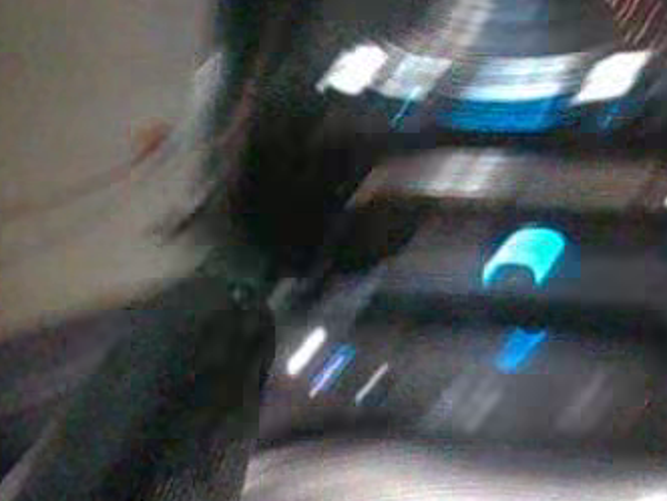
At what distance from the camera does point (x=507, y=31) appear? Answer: 50.3 centimetres.
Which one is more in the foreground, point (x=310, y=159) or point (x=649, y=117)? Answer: Point (x=649, y=117).
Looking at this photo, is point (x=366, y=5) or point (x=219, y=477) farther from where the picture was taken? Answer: Point (x=366, y=5).
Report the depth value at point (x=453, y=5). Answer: 51.5 centimetres.
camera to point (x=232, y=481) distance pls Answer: 8.7 centimetres.
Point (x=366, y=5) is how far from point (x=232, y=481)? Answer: 48.7 centimetres.
